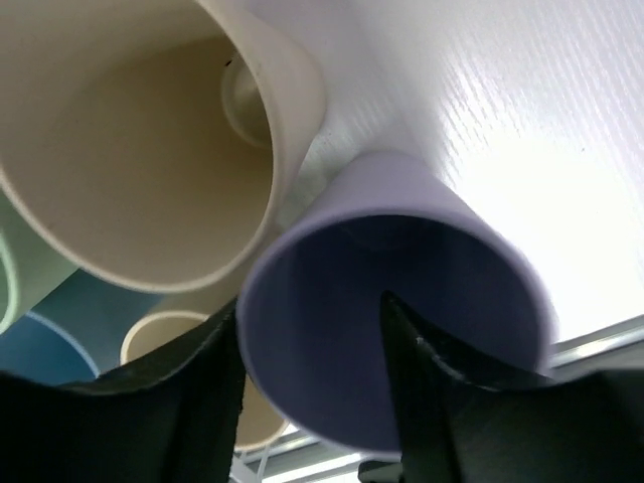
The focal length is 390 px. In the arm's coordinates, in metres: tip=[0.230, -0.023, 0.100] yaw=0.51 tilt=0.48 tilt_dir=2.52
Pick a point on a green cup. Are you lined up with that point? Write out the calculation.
Green cup: pixel (32, 267)
Where the gripper would land: (349, 215)
Error right in the picture ≈ -0.093 m
Error up in the picture ≈ 0.019 m (as if seen from straight overhead; perspective puts the point's pixel below the landing spot)
Picture right, in the arm's axes = (cos(yaw), sin(yaw)) = (cos(0.51), sin(0.51)) = (0.873, 0.488)
Picture up, in the arm's axes = (-sin(yaw), cos(yaw)) = (-0.488, 0.873)
Move = error right × picture right + error up × picture up = -0.093 × (0.873, 0.488) + 0.019 × (-0.488, 0.873) = (-0.090, -0.029) m
Goal = tip + move = (0.230, -0.023) + (-0.090, -0.029) = (0.140, -0.052) m
Distance to move = √((-0.090)² + (-0.029)²) = 0.095 m
Lined up (within 0.02 m)? 0.095 ≥ 0.02, so no
